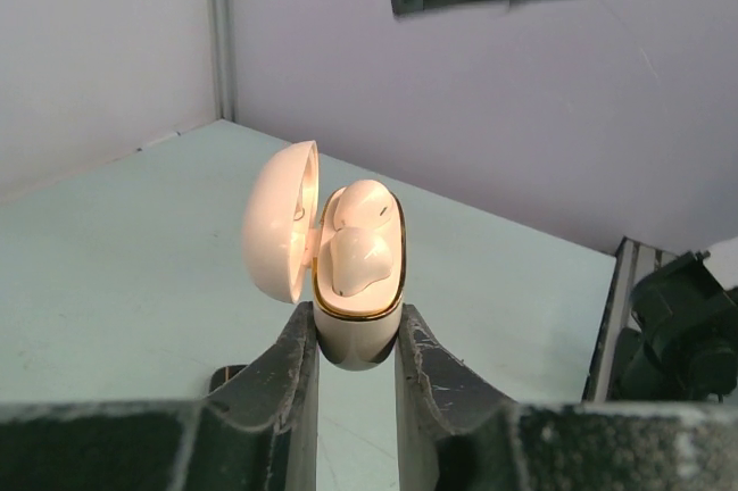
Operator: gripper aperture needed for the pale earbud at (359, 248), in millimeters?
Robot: 14 mm
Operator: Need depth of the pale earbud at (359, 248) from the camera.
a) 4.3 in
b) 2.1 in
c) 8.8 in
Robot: a
